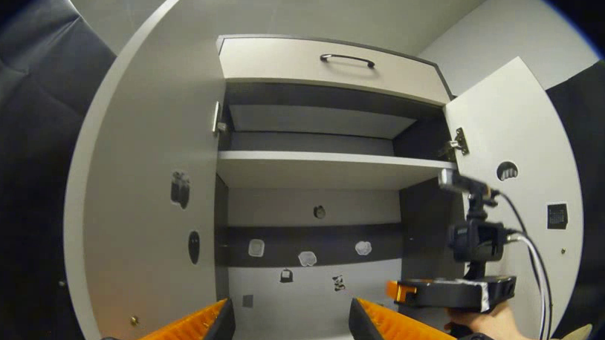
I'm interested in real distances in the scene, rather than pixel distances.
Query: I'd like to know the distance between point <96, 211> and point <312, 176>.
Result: 0.440m
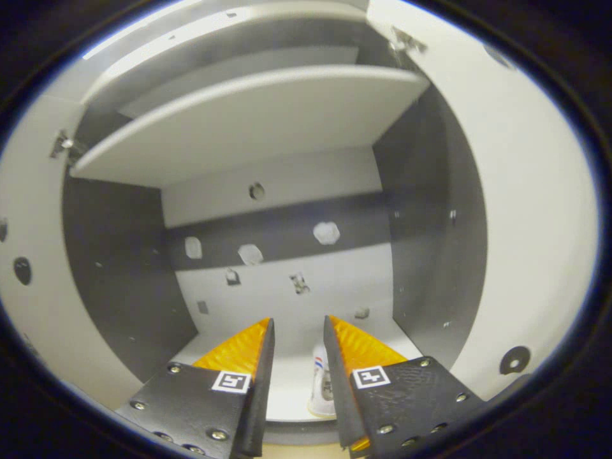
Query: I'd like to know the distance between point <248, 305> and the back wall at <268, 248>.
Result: 0.163m
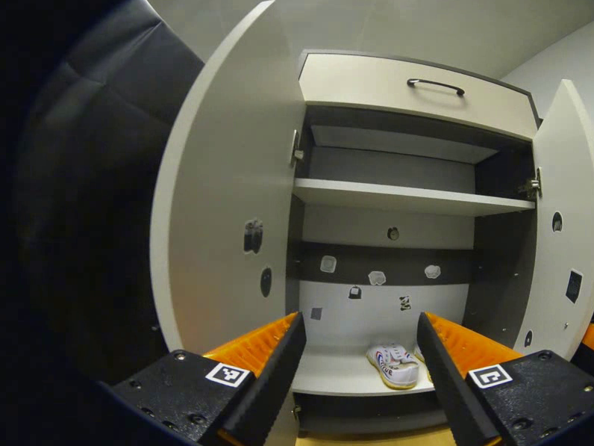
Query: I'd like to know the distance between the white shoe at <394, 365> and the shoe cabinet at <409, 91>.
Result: 0.630m
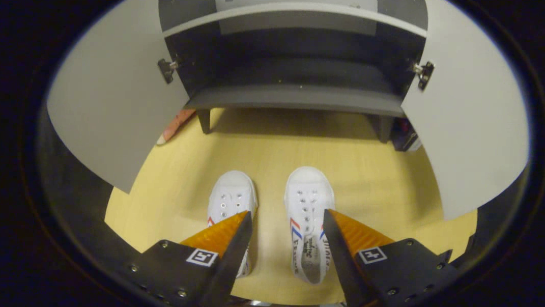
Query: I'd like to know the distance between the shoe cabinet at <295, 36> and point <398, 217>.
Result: 0.661m
